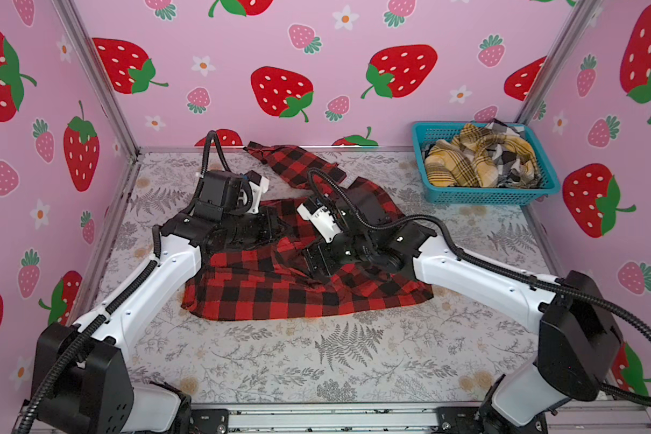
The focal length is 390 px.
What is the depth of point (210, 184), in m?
0.64
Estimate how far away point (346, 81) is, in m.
1.10
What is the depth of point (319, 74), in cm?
106.9
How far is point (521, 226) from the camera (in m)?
1.06
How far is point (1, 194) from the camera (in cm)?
72.8
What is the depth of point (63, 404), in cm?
42.7
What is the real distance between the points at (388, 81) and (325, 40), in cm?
22.2
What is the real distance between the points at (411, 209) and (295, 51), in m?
0.53
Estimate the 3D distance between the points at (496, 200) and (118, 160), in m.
1.11
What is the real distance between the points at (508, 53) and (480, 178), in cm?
33.4
